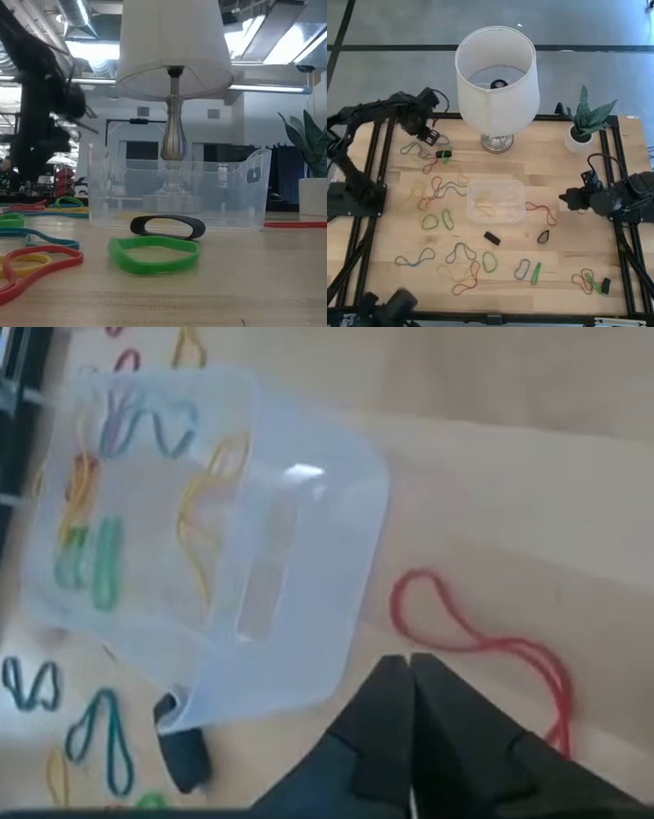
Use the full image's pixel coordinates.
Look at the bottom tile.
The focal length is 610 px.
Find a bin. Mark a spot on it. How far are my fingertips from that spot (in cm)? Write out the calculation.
Where the fingertips would meet: at (410, 691), depth: about 10.9 cm
Bin: at (262, 589), depth: about 32.1 cm
Ahead = object depth - fingertip depth = 32.1 - 10.9 = 21.2 cm
Right of the fingertips: about -5.8 cm
Down from the fingertips: about -1.7 cm
Straight-line distance = sqrt(ahead^2 + right^2 + down^2) = sqrt(21.2^2 + (-5.8)^2 + (-1.7)^2) = 22.0 cm
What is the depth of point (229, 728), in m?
0.329
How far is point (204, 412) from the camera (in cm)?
38.9
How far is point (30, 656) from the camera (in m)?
0.548
